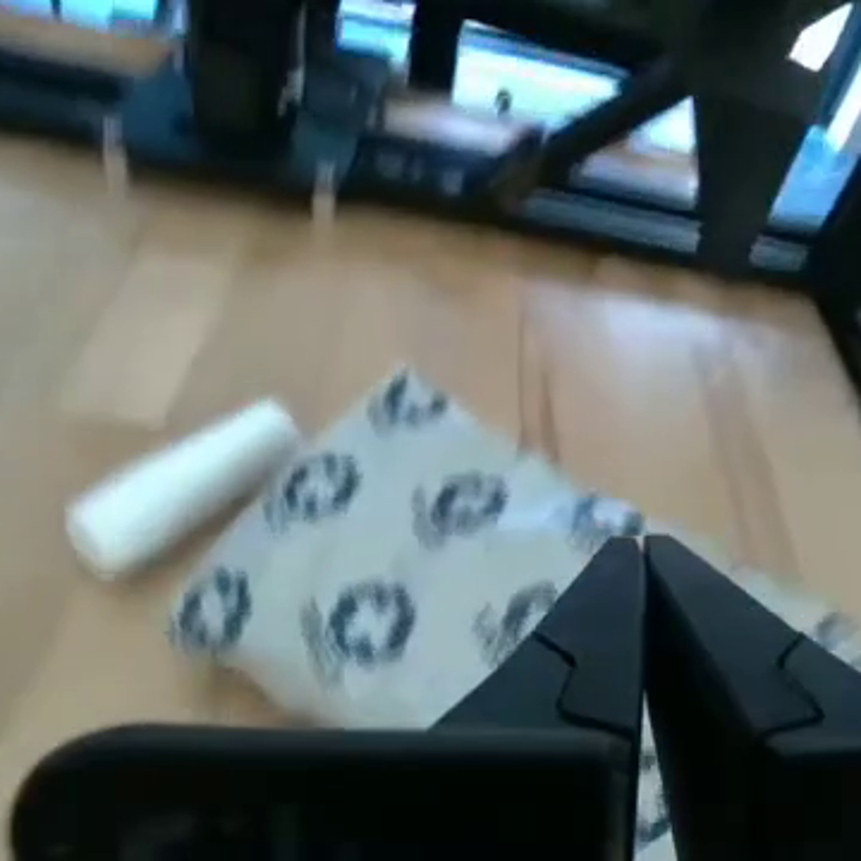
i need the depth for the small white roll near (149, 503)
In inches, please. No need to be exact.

10 inches

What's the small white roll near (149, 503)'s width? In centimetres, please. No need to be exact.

3 centimetres

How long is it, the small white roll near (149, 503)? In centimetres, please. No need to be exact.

8 centimetres

